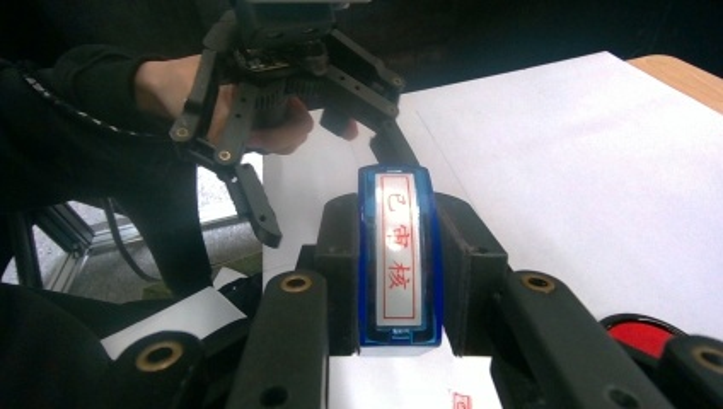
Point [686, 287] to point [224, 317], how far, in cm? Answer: 37.3 cm.
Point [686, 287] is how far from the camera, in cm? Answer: 26.4 cm.
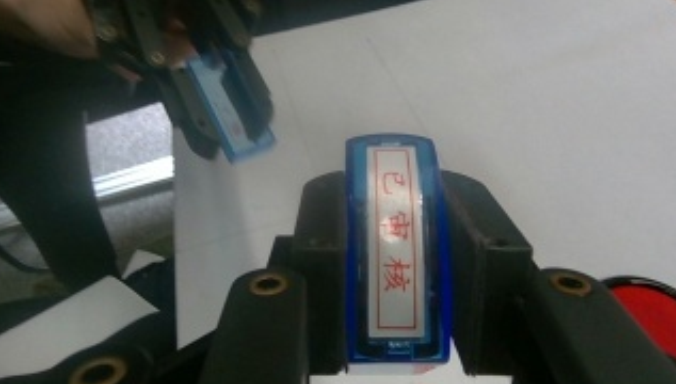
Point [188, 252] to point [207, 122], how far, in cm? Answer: 13.5 cm.
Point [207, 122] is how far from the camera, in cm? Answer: 20.9 cm.
